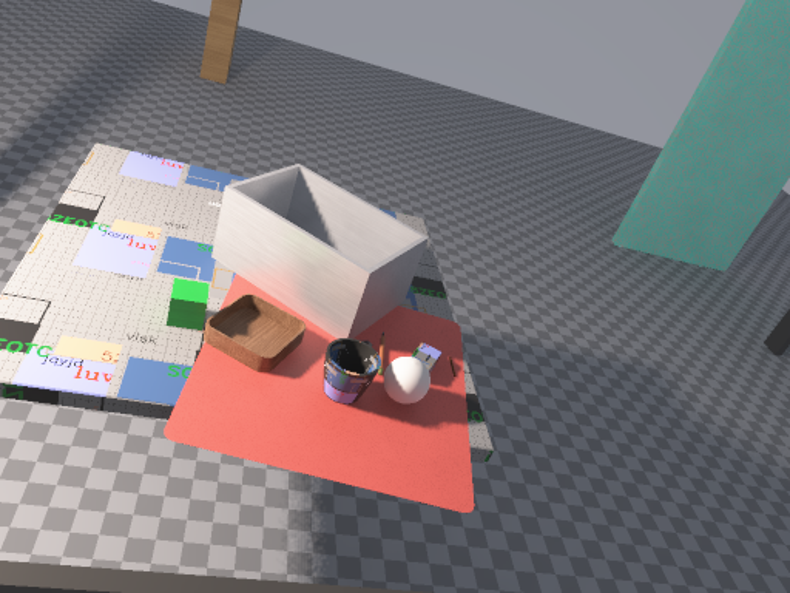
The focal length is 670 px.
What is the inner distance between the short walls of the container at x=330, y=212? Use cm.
About 28.0cm
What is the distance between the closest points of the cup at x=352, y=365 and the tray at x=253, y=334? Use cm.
About 6.5cm
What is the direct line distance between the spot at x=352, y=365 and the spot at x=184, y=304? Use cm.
About 26.5cm
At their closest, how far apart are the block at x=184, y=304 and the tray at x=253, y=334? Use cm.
About 0.8cm
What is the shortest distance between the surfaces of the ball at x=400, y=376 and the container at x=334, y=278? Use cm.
About 9.9cm
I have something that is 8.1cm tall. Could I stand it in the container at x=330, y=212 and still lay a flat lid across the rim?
Yes
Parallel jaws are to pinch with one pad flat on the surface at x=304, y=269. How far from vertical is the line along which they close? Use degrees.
About 90°
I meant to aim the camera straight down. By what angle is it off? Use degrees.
About 58°
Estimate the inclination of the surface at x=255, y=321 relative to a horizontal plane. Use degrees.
About 1°
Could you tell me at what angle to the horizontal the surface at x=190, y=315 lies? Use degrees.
About 90°
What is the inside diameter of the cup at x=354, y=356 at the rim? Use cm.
About 7.4cm
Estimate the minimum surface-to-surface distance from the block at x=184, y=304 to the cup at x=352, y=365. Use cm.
About 19.2cm
